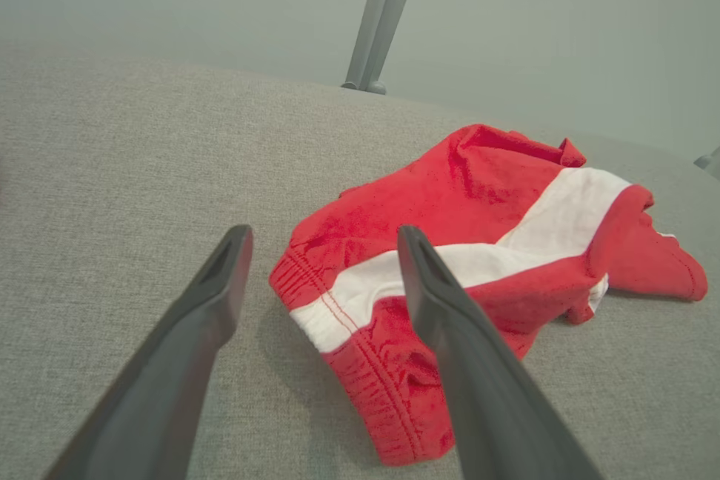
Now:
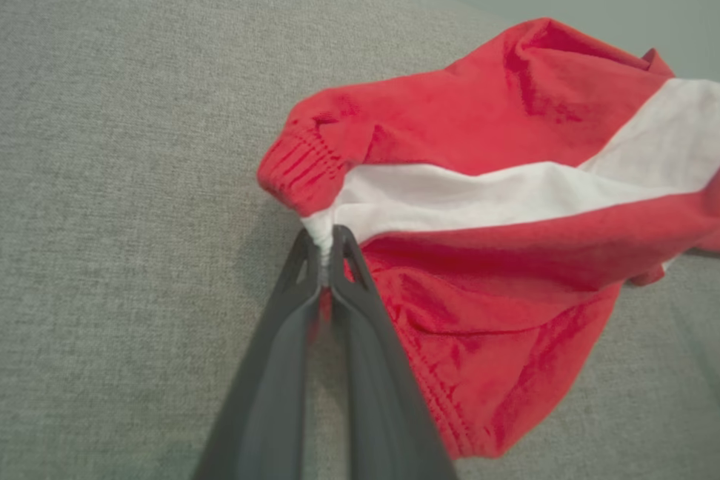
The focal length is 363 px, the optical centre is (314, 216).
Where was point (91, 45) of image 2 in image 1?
[153, 168]
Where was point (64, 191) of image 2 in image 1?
[139, 269]
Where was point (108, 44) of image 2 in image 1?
[164, 167]
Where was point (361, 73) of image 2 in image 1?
[343, 173]
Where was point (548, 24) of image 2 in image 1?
[480, 128]
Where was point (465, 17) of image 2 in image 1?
[430, 118]
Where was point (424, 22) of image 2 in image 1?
[395, 127]
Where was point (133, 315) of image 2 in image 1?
hidden
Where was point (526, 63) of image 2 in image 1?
[465, 159]
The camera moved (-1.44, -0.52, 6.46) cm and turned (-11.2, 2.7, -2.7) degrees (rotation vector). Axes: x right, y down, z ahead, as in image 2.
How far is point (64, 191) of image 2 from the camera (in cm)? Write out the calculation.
Match in image 1: (139, 269)
Lens distortion: small
Without the rotation = (139, 269) rotated by (11.2, -2.7, 2.7) degrees = (118, 189)
Disparity in x = 118 - 64 = 54 px
Pixels from centre = 118 - 314 = -196 px
Depth = (focal length · move right - pixels from centre · move ahead) / disparity = (363 · (-1.44) - (-196) · 6.46) / 54 = (-522.72 - (-1266.16)) / 54 = 743.44 / 54 = 13.8 cm
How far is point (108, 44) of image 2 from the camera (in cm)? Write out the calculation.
Match in image 1: (164, 167)
Lens distortion: small
Without the rotation = (164, 167) rotated by (11.2, -2.7, 2.7) degrees = (140, 82)
Disparity in y = 82 - 44 = 38 px
Pixels from centre = 82 - 216 = -134 px
Depth = (focal length · move down - pixels from centre · move ahead) / disparity = (363 · (-0.52) - (-134) · 6.46) / 38 = (-188.76 - (-865.64)) / 38 = 676.88 / 38 = 17.8 cm
